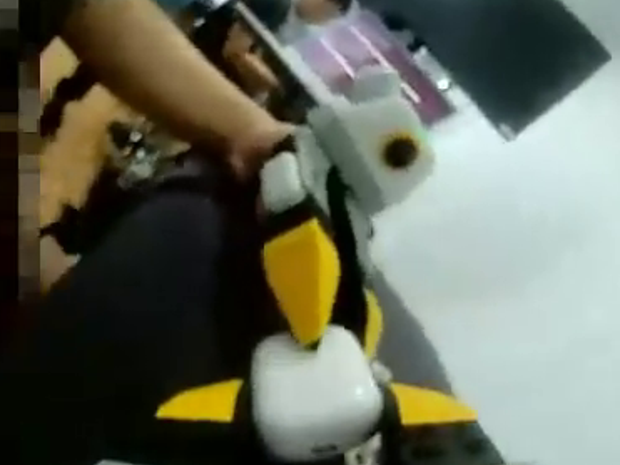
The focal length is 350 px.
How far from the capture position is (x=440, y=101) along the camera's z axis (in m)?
0.70

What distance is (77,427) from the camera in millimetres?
64

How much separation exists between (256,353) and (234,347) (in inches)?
1.14

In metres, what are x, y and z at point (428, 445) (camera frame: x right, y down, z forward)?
(0.029, 0.053, 0.072)

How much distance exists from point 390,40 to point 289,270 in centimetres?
78.1

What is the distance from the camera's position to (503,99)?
59.3cm

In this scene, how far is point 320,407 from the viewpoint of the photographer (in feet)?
0.31

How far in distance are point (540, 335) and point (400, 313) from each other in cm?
34.0

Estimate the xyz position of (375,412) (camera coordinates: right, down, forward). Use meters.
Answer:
(0.019, 0.053, 0.095)

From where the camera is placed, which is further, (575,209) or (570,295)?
(575,209)

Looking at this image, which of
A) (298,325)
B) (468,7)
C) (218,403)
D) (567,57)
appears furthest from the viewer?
(468,7)

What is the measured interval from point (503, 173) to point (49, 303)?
4.301ft

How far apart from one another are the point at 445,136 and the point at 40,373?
1.79m

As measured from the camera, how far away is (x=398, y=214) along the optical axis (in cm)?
141.0

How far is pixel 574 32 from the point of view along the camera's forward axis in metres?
0.52

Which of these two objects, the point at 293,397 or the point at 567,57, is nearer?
the point at 293,397

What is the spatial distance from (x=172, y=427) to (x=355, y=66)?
0.79m

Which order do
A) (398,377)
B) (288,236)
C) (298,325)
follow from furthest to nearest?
(398,377)
(288,236)
(298,325)

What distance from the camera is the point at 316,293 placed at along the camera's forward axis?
0.419 feet

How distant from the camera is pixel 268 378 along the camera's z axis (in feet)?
0.35

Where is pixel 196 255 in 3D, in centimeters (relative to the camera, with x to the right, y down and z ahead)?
(-5.5, 1.1, 16.7)

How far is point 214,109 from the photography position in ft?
0.84

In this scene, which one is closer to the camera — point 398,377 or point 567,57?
point 398,377
